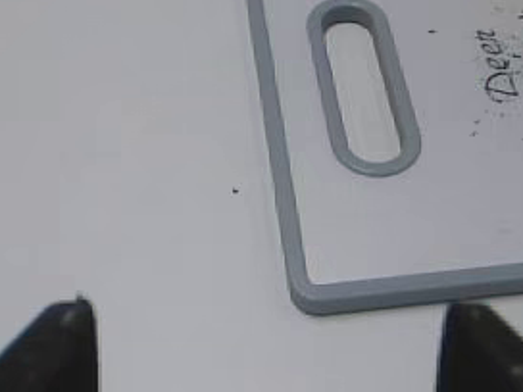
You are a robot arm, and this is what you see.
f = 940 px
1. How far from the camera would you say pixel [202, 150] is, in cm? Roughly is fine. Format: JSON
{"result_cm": 43}
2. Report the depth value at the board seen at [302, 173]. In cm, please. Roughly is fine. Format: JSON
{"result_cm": 42}
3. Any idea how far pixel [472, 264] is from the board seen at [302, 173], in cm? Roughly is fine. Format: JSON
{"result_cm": 8}
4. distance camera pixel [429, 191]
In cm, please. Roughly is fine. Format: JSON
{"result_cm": 41}
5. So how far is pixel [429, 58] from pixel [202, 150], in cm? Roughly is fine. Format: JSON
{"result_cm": 12}
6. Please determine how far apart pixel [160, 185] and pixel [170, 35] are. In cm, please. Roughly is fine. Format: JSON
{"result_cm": 9}
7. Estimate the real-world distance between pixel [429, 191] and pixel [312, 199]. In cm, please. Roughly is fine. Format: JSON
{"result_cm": 5}
